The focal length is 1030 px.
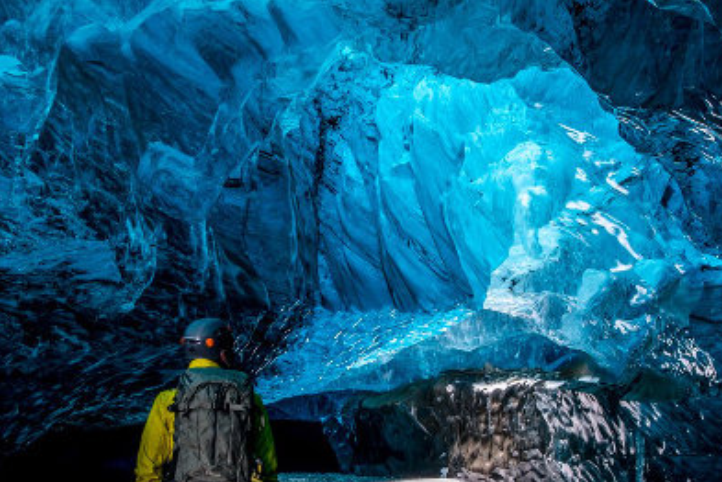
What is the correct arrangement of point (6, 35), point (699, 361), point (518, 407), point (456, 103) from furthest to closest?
point (518, 407)
point (699, 361)
point (456, 103)
point (6, 35)

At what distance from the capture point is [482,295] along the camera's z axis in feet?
46.7

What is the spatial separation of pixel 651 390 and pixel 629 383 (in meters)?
0.50

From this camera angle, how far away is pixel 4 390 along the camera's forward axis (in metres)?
10.8

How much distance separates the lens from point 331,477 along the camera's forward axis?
93.5ft

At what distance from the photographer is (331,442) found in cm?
3277

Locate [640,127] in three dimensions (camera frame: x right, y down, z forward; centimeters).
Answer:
(283, -113, 1062)

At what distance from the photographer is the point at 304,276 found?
11.4m

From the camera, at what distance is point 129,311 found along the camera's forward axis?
9986mm

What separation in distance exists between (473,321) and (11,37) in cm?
1396

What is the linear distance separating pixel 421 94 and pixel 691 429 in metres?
12.6

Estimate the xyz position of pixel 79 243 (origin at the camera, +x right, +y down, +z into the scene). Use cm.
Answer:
(-234, 3, 854)

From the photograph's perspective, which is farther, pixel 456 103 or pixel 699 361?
pixel 699 361

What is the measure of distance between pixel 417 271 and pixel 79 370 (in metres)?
4.39

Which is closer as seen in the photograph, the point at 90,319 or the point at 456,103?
the point at 90,319

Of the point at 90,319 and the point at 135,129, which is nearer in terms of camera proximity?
the point at 135,129

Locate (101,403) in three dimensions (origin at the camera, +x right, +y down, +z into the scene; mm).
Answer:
(-3290, 2065, 12888)

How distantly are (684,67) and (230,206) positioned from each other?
4310 mm

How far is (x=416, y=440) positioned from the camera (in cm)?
2813

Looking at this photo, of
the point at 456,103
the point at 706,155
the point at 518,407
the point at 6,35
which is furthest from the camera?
the point at 518,407

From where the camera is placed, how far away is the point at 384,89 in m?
11.2

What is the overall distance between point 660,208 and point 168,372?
7635 mm

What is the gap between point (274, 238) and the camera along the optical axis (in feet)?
35.1
